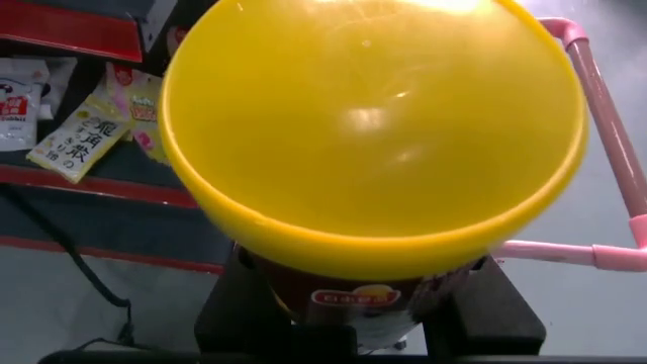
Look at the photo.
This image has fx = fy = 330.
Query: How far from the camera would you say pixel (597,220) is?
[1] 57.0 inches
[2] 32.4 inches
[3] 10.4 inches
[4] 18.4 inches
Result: 1
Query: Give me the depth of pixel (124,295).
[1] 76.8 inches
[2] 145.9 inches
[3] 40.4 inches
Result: 3
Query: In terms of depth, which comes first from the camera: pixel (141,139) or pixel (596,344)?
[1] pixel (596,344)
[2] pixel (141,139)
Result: 2
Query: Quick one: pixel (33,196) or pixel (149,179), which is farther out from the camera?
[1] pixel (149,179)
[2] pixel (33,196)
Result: 2
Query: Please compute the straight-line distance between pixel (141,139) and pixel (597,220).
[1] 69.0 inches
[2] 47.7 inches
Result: 1
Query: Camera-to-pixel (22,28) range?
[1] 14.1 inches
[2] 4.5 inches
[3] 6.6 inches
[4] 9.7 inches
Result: 1
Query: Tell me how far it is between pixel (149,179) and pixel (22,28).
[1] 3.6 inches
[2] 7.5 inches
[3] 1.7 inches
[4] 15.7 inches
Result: 4
